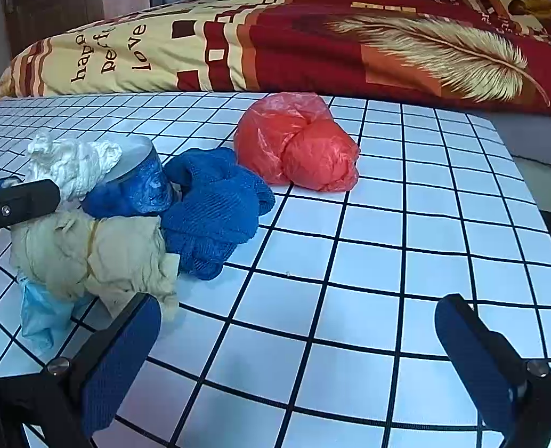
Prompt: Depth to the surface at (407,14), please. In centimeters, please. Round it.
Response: 44 cm.

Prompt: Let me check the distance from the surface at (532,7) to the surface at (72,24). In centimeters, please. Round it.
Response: 282 cm.

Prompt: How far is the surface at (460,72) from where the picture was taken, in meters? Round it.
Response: 0.35 m.

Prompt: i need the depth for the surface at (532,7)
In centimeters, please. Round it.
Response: 68 cm.

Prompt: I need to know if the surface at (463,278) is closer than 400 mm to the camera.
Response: Yes.

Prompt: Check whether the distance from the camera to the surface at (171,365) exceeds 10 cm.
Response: Yes.

